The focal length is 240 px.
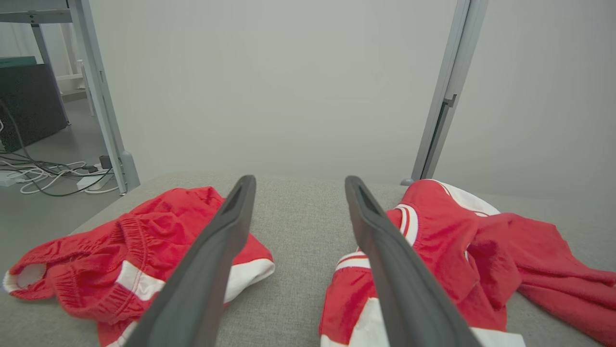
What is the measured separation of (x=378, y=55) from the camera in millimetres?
596

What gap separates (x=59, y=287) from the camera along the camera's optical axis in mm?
178

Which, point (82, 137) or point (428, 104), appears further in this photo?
point (82, 137)

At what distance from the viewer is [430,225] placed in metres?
0.261

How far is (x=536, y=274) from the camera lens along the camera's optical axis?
0.746 ft

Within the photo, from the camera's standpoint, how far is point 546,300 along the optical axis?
0.687 feet

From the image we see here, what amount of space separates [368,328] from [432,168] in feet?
2.099

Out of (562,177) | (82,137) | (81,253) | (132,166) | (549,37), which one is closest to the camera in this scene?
(81,253)

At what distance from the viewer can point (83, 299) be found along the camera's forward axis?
0.186 meters

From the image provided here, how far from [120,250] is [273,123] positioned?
0.529 metres

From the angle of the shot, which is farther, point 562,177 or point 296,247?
point 562,177

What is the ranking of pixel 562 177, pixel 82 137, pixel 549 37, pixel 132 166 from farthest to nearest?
1. pixel 82 137
2. pixel 132 166
3. pixel 562 177
4. pixel 549 37

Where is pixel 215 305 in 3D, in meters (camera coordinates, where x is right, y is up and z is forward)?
(-0.025, -0.038, 0.063)

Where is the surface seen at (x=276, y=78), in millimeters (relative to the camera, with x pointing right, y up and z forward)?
(-84, 245, 649)

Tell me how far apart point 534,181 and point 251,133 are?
870 mm

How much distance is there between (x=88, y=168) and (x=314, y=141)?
3.884 feet

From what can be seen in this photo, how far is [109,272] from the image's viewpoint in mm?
220

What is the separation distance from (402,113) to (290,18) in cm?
38.3

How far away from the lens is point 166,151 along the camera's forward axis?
79.2 cm

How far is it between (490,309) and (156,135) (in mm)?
899

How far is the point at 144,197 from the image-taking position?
0.384m

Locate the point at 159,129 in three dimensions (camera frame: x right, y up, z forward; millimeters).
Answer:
(-482, 121, 760)

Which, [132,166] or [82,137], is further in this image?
[82,137]
